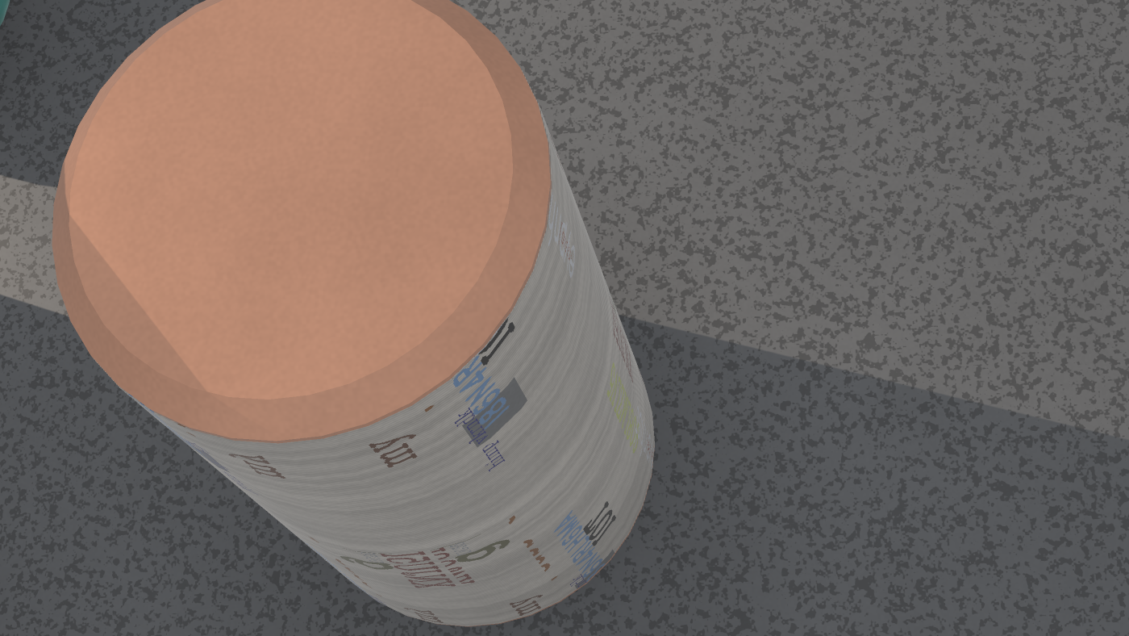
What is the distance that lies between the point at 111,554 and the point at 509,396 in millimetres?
137

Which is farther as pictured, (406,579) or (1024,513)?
(1024,513)

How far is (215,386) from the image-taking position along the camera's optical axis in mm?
229

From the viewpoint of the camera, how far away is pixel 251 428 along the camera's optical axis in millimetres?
230

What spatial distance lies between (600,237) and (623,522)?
0.201 ft

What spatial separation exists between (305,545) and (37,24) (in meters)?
0.133

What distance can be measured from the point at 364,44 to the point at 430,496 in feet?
0.205

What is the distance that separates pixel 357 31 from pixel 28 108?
172mm

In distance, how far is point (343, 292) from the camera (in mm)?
231

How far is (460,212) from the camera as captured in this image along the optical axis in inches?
9.14

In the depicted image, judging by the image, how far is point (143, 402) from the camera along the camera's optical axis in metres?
0.234

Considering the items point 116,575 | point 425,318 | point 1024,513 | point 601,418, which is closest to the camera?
point 425,318

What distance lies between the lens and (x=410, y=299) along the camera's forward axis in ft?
0.752

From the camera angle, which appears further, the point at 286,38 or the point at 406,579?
the point at 406,579

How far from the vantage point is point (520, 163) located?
0.768 feet

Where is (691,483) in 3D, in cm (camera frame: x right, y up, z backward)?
(2.3, -3.0, -34.2)

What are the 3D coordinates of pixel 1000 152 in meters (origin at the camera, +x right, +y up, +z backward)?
(0.082, 0.031, -0.355)

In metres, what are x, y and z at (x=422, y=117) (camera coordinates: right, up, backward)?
(-0.018, 0.025, -0.238)

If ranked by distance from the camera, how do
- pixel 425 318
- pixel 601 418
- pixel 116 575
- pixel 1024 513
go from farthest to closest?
pixel 116 575 → pixel 1024 513 → pixel 601 418 → pixel 425 318

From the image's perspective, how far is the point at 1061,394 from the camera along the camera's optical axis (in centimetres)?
33.7

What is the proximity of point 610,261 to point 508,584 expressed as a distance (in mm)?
75

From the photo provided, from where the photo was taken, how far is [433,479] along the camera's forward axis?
254 millimetres

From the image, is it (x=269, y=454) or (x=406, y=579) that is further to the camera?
(x=406, y=579)
